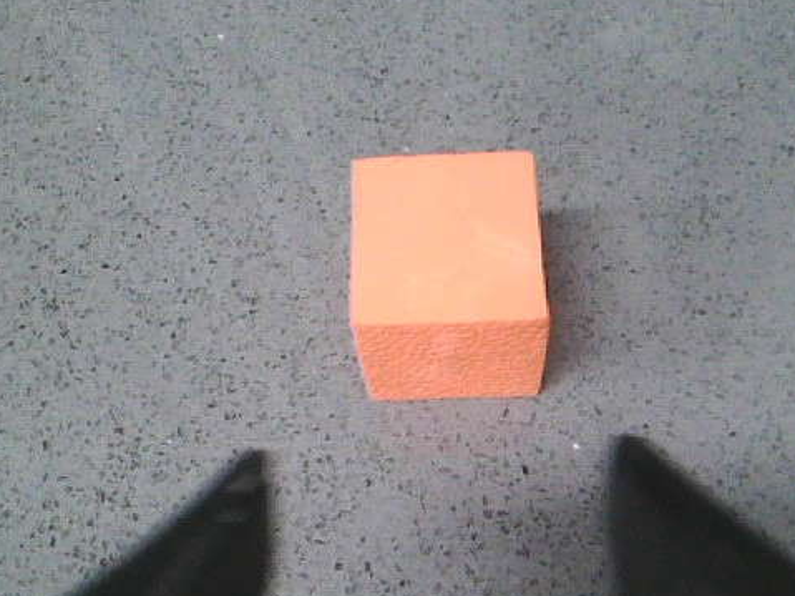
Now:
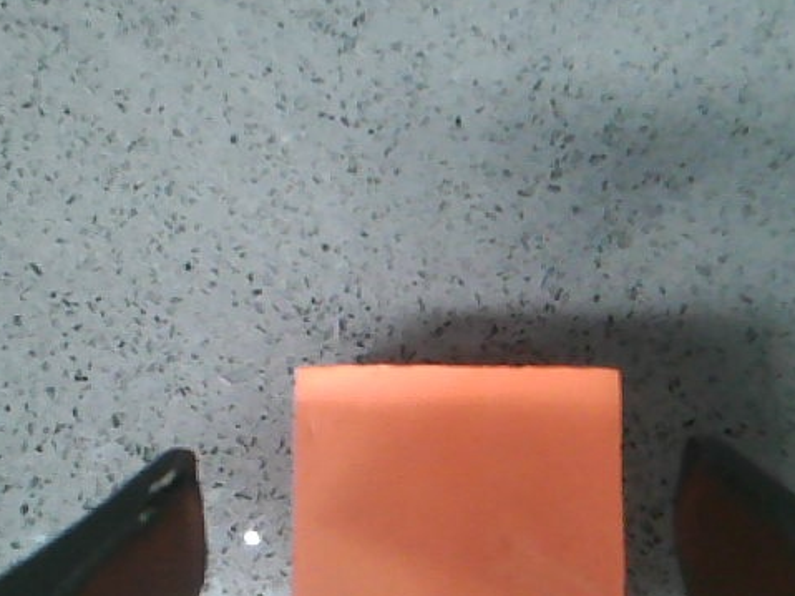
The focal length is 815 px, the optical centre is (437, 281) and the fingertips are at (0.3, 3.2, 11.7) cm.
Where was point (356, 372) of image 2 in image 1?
[384, 160]
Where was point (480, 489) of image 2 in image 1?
[456, 208]
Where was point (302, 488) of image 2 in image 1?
[356, 212]
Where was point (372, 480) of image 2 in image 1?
[395, 207]
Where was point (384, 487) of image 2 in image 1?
[402, 209]
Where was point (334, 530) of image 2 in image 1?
[374, 230]
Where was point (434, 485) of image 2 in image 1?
[430, 207]
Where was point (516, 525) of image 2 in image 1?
[478, 223]
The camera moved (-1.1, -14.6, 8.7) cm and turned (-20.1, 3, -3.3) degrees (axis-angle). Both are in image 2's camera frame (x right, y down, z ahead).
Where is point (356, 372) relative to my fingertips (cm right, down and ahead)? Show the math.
Match in image 1: (384, 160)
Lens distortion: small
Without the rotation = (384, 160) rotated by (20.1, -3, 3.3) degrees = (348, -169)
Shift in y = -169 - 372 = -541 px
Pixels from centre = -169 - 281 = -450 px
Depth = (focal length * move down - pixels from centre * move ahead) / shift = (815 * (-14.6) - (-450) * 8.7) / (-541) = (-11899 - (-3915)) / (-541) = -7984 / (-541) = 14.8 cm
Right of the camera = (x - centre x) * depth / focal length = (356 - 437) * 14.8 / 815 = -1.5 cm
Down from the camera = (y - centre y) * depth / focal length = (372 - 281) * 14.8 / 815 = 1.7 cm
From the fingertips = (right, down, depth) - fingertips = (-1.5, 1.7, 14.8) - (0.3, 3.2, 11.7) = (-1.8, -1.5, 3.1) cm
Between the fingers? no
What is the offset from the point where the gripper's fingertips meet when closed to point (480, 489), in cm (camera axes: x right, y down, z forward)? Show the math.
Match in image 1: (456, 208)
Lens distortion: small
Without the rotation = (456, 208) rotated by (20.1, -3, 3.3) degrees = (426, -103)
Shift in y = -103 - 489 = -592 px
Pixels from centre = -103 - 281 = -384 px
Depth = (focal length * move down - pixels from centre * move ahead) / shift = (815 * (-14.6) - (-384) * 8.7) / (-592) = (-11899 - (-3340.8)) / (-592) = -8558.2 / (-592) = 14.5 cm
Right of the camera = (x - centre x) * depth / focal length = (480 - 437) * 14.5 / 815 = 0.8 cm
Down from the camera = (y - centre y) * depth / focal length = (489 - 281) * 14.5 / 815 = 3.7 cm
From the fingertips = (right, down, depth) - fingertips = (0.8, 3.7, 14.5) - (0.3, 3.2, 11.7) = (0.5, 0.5, 2.8) cm
Between the fingers? no
